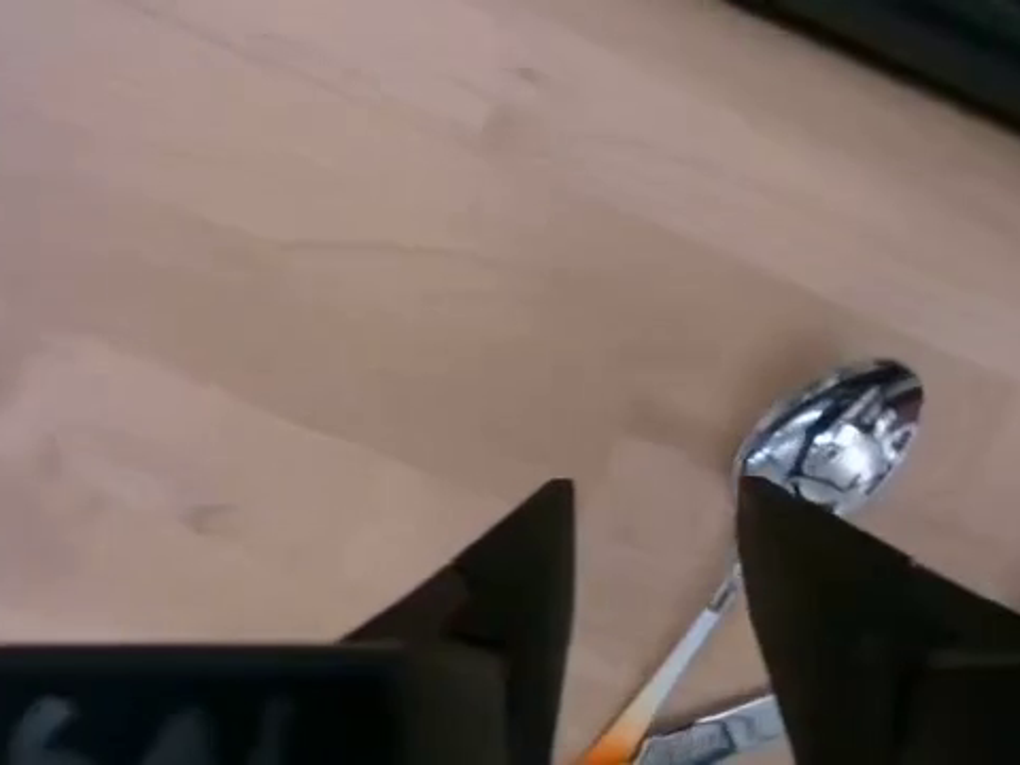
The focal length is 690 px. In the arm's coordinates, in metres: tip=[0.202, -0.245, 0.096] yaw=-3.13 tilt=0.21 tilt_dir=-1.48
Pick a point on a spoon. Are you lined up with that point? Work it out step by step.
Spoon: at (836, 434)
Spot straight below the gripper: (628, 397)
Gap right in the picture: about 0.059 m
Gap up in the picture: about -0.008 m
Picture right, in the arm's axes = (cos(yaw), sin(yaw)) = (cos(-3.13), sin(-3.13)) = (-1.000, -0.012)
Picture up, in the arm's axes = (-sin(yaw), cos(yaw)) = (0.012, -1.000)
Move = gap right * picture right + gap up * picture up = 0.059 * (-1.000, -0.012) + (-0.008) * (0.012, -1.000) = (-0.059, 0.007) m
Goal = tip + move = (0.202, -0.245) + (-0.059, 0.007) = (0.143, -0.238) m
Length of the move = sqrt((-0.059)^2 + 0.007^2) = 0.059 m
Lined up (within 0.02 m)? 0.059 >= 0.02, so no
